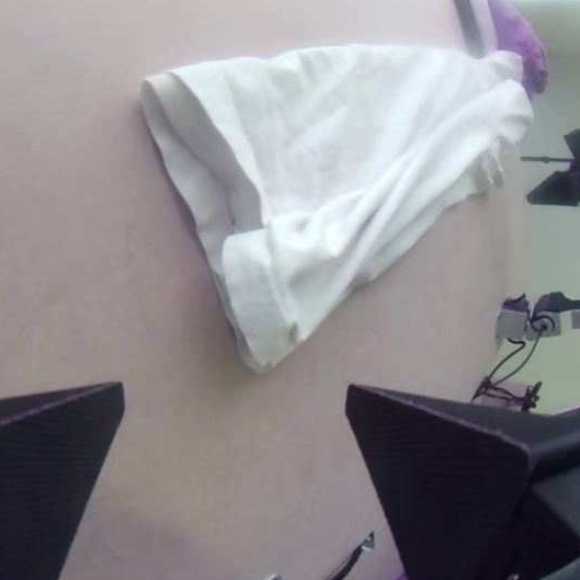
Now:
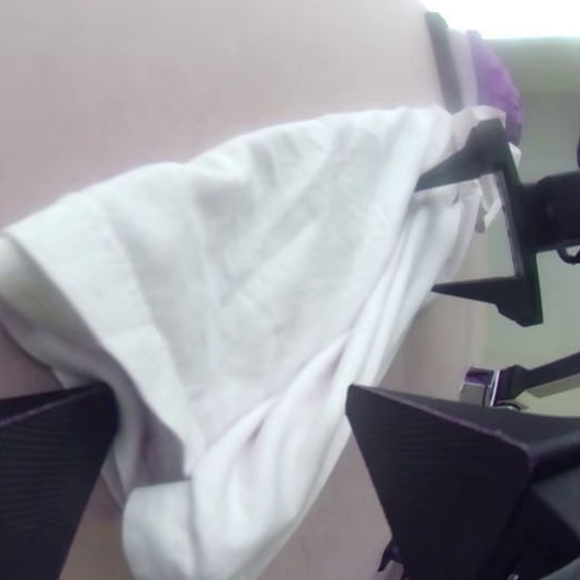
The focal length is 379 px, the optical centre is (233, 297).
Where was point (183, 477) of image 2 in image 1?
[262, 225]
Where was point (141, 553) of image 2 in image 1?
[236, 264]
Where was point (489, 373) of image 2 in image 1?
[526, 302]
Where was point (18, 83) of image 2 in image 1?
[158, 10]
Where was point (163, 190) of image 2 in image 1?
[248, 66]
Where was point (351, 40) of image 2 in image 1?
out of view
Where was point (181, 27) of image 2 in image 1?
out of view
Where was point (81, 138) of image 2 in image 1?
[196, 42]
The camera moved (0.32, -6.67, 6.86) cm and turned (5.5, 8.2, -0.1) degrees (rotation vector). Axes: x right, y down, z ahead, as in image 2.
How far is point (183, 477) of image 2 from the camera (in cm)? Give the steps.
Same point in image 1: (262, 225)
Lens distortion: too large to triangulate
Depth by eye ≈ 9.7 cm
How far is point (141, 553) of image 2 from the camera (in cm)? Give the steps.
Same point in image 1: (236, 264)
Lens distortion: too large to triangulate
Depth by eye ≈ 8.2 cm
